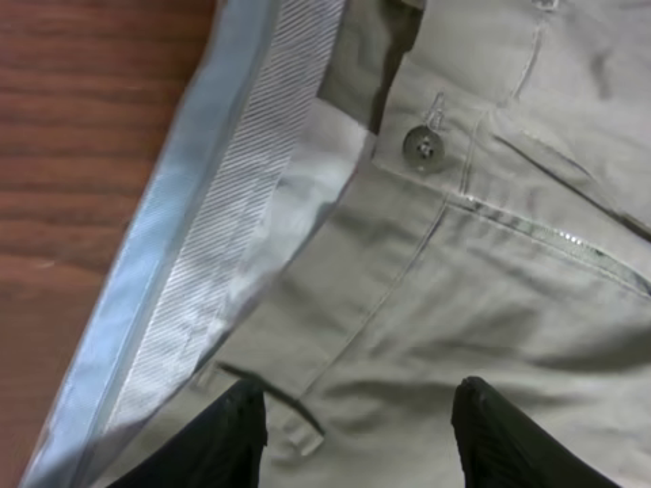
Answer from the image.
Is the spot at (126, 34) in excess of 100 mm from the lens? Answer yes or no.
yes
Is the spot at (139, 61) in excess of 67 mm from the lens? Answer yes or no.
yes
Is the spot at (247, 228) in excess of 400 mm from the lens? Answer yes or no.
no
